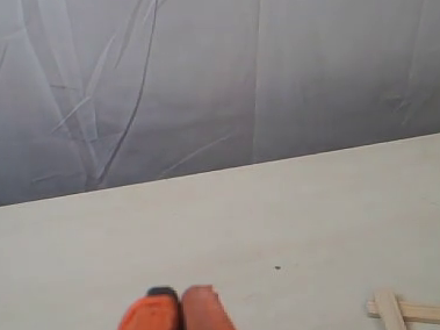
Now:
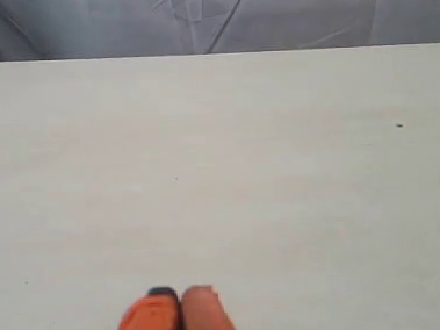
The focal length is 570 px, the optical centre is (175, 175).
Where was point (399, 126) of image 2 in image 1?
[277, 267]
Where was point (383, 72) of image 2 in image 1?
[263, 198]
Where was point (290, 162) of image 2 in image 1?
hidden
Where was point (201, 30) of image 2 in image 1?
[99, 147]
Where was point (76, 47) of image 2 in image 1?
out of view
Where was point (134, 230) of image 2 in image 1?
out of view
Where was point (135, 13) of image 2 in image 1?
[32, 140]
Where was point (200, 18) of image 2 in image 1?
[96, 138]
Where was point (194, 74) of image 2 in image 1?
[93, 218]
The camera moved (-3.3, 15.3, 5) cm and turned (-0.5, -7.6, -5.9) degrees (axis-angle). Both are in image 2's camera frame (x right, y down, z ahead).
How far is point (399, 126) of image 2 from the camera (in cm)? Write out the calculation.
Match in image 1: (277, 267)
Lens distortion: small
Corrected for the turn = (277, 267) rotated by (0.5, 7.6, 5.9) degrees = (347, 279)
Disparity in y = 279 − 126 = 153 px
Pixels from centre = 279 − 175 = 104 px
Depth = (focal length × move down − pixels from centre × move ahead) / disparity = (570 × 15.3 − 104 × 5) / 153 = (8721 − 520) / 153 = 8201 / 153 = 53.6 cm
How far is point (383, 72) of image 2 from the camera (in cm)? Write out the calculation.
Match in image 1: (263, 198)
Lens distortion: small
Corrected for the turn = (263, 198) rotated by (0.5, 7.6, 5.9) degrees = (340, 207)
Disparity in y = 207 − 72 = 135 px
Pixels from centre = 207 − 175 = 32 px
Depth = (focal length × move down − pixels from centre × move ahead) / disparity = (570 × 15.3 − 32 × 5) / 135 = (8721 − 160) / 135 = 8561 / 135 = 63.4 cm
